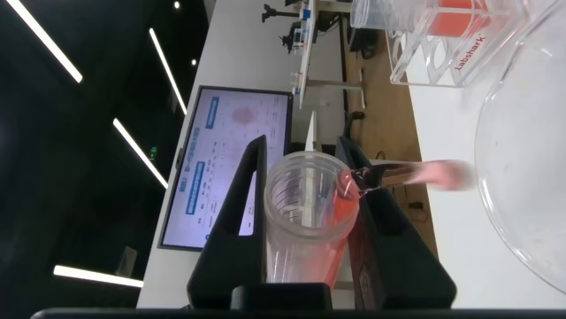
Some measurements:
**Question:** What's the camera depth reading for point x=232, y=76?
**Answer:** approx. 4.04 m

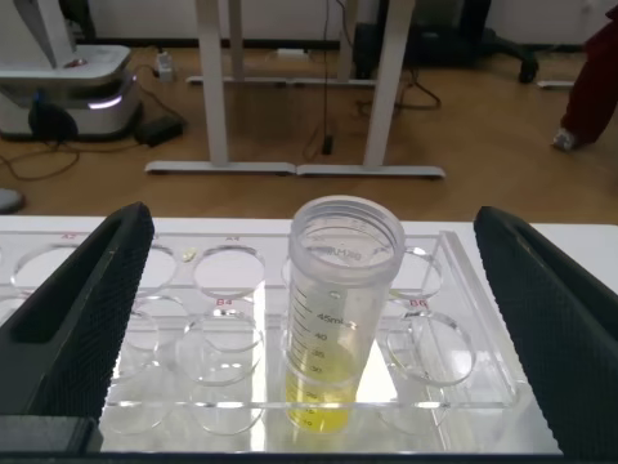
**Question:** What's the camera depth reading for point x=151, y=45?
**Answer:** approx. 2.92 m

